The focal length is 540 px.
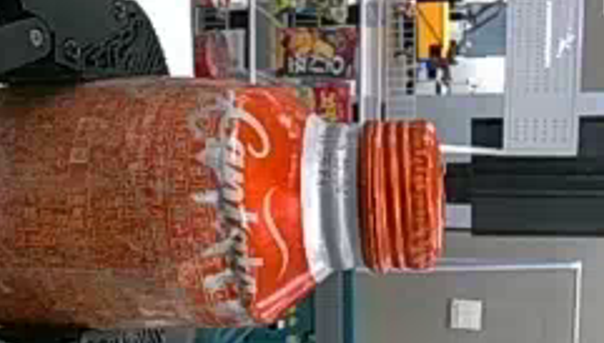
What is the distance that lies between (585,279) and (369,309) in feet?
2.943

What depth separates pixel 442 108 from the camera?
207.7 centimetres

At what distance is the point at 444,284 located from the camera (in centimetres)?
220.8

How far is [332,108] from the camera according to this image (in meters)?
1.520

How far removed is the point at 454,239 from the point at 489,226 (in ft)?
2.234

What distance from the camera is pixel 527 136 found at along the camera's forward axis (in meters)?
1.402

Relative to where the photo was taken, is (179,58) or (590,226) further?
(590,226)

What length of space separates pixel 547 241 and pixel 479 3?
23.882ft

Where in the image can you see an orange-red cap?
[402,196]

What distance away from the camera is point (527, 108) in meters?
1.399

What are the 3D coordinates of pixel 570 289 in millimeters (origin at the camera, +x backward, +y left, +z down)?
(-2048, -1080, 473)

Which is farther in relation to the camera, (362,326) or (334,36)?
(362,326)

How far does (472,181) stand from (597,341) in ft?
3.802

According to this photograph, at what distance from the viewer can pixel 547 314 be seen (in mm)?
2078

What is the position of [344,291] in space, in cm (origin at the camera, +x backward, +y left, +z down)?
(-52.2, -4.3, 11.7)

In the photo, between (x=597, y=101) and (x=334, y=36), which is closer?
(x=334, y=36)

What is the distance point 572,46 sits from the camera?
1359 mm

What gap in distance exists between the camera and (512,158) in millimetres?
1415
